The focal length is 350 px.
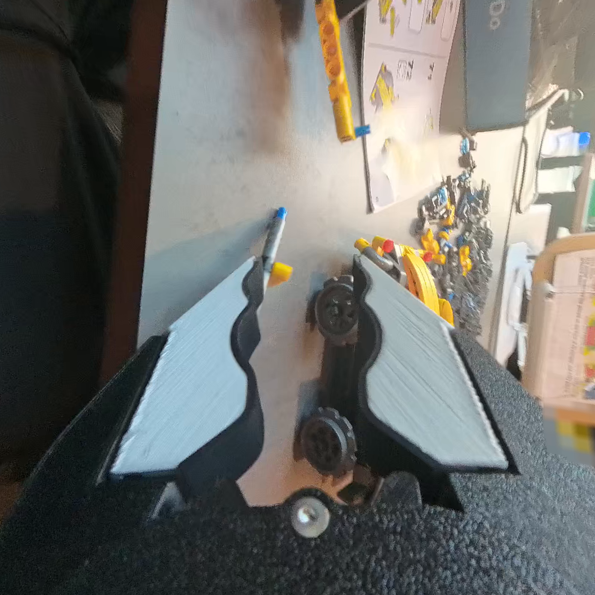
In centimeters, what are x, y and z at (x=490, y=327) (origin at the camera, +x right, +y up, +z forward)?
(32.6, -5.0, 56.6)

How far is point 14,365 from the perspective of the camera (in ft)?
0.586

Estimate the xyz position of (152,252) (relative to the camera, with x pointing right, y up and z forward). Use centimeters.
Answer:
(-5.5, 1.8, 13.6)

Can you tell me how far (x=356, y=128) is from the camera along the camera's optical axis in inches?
6.76

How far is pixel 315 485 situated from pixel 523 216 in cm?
64.3

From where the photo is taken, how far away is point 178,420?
0.235ft

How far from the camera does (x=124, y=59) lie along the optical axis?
1.025 ft

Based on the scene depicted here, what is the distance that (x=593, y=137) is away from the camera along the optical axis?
151.7 cm

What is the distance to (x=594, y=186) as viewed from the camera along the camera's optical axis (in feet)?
5.404

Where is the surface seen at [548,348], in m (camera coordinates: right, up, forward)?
(0.392, -0.079, 0.520)

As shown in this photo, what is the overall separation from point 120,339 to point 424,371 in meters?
0.118

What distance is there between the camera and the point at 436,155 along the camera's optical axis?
1.020 ft

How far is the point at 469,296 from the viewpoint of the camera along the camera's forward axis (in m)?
0.421

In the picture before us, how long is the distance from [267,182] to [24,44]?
0.133 m

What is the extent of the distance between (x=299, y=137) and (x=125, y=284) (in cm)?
11.5

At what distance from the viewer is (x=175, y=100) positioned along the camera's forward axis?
0.439 ft

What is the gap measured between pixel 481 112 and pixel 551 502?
1.278 feet

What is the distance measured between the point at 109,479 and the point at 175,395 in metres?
0.019
